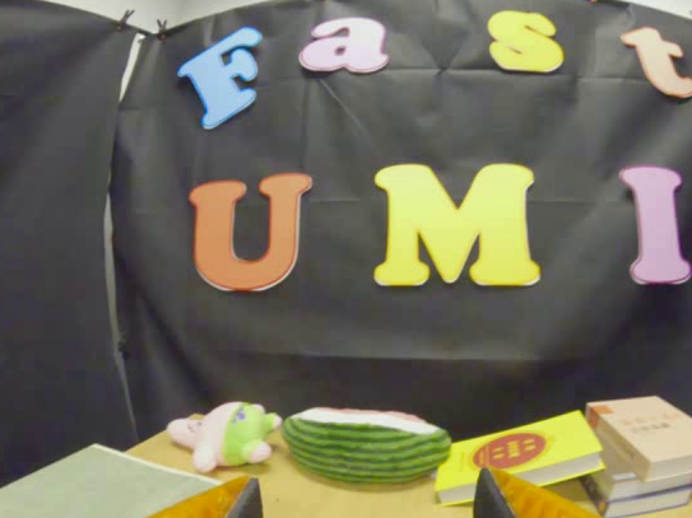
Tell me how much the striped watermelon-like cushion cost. Can't tell from the photo.
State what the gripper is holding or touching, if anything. The gripper doesn't appear to be holding anything, as its fingers are apart with nothing gripped between them.
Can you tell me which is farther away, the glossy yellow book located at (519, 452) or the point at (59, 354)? the point at (59, 354)
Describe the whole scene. A tabletop holds a pink and green plush toy, a striped green watermelon-like cushion, a yellow book, a stack of books and a flat grey-green item. Behind it hangs a black cloth decorated with large colourful letters reading "Fast UMI". The two gripper fingers show at the bottom edge of the view.
